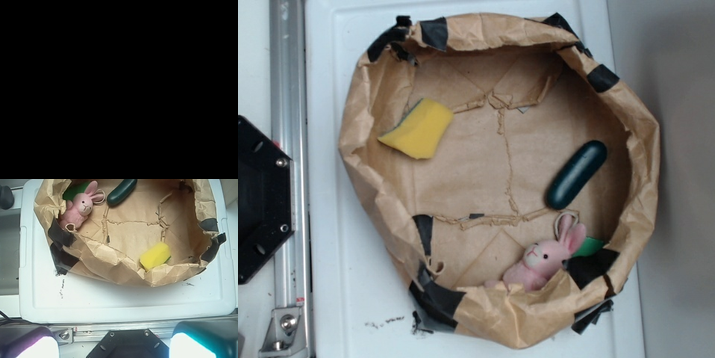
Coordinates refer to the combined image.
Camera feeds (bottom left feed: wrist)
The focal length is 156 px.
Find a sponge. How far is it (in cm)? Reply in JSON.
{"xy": [155, 255], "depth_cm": 25.8}
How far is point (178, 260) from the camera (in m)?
0.288
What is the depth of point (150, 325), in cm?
27.5
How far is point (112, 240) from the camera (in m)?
0.295
